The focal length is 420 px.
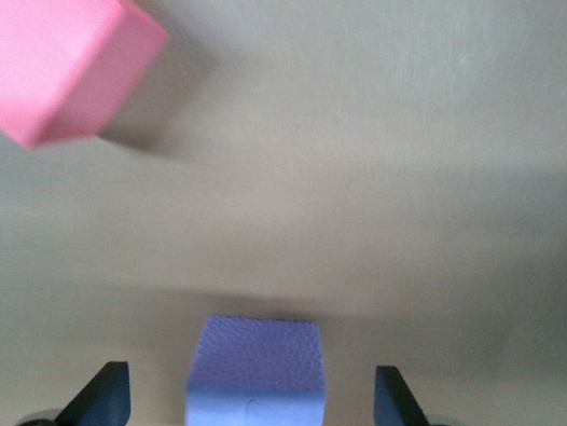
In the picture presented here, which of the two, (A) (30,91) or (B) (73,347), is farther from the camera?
(B) (73,347)

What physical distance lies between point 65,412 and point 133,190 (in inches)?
4.55

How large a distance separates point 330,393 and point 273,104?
16.2cm

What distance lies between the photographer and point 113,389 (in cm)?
13.3

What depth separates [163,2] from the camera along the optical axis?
186mm

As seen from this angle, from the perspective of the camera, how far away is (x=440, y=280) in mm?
218

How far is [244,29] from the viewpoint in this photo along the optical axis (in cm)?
18.9

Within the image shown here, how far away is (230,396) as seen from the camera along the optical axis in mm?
166

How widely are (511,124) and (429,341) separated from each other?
0.12 m

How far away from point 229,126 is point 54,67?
0.08m

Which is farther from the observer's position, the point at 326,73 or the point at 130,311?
the point at 130,311

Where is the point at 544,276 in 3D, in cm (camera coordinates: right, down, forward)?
(13.7, 3.3, 21.8)

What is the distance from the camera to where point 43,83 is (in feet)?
0.45

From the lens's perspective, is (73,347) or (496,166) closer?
(496,166)

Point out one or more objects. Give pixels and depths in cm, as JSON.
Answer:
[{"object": "lavender cube", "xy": [254, 397], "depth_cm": 16.7}]

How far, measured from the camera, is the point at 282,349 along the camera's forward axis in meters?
0.19

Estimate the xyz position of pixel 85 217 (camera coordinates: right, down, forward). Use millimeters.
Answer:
(-100, 2, 210)

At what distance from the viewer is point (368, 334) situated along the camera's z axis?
0.23 meters
